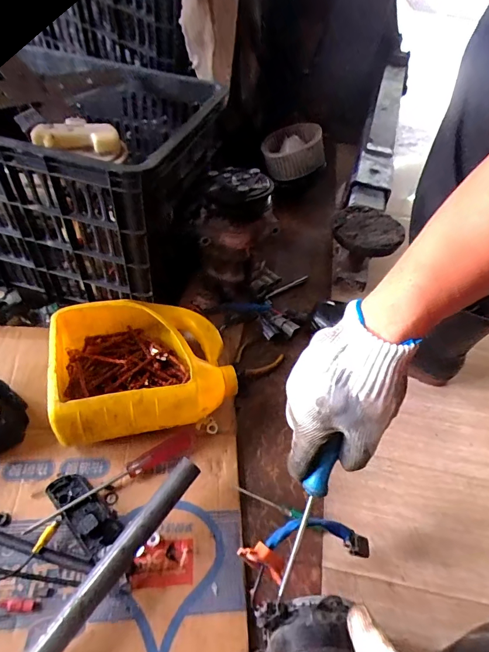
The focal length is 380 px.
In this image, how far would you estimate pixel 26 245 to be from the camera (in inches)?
21.92

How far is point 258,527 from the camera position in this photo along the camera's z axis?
0.45 meters

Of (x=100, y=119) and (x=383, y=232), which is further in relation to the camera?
(x=100, y=119)

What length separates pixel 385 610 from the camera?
15.88 inches

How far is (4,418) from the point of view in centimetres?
43.7

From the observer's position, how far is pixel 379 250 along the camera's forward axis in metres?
0.64

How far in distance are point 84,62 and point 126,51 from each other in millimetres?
103

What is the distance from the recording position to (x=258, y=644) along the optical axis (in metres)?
0.36

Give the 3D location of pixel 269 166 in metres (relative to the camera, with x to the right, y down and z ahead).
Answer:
(0.068, -0.428, 1.014)

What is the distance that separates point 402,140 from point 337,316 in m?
1.04

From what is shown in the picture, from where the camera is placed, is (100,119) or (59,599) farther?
(100,119)

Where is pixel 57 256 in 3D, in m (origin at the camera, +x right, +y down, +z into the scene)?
(-0.281, -0.105, 0.566)

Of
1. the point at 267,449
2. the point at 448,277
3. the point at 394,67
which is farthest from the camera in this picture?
the point at 394,67

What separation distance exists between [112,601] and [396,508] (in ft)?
1.13

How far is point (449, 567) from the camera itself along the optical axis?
441 millimetres

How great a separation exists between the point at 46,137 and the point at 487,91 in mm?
500

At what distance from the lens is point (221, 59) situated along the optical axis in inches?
30.00

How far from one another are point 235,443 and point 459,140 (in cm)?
44.8

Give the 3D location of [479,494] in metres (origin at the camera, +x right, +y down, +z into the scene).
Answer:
(0.312, 0.224, 0.501)

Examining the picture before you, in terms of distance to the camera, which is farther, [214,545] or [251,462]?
[251,462]

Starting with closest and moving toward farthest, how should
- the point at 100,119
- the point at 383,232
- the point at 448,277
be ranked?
1. the point at 448,277
2. the point at 383,232
3. the point at 100,119

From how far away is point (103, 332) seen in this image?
1.851 feet

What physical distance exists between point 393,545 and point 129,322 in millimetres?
455
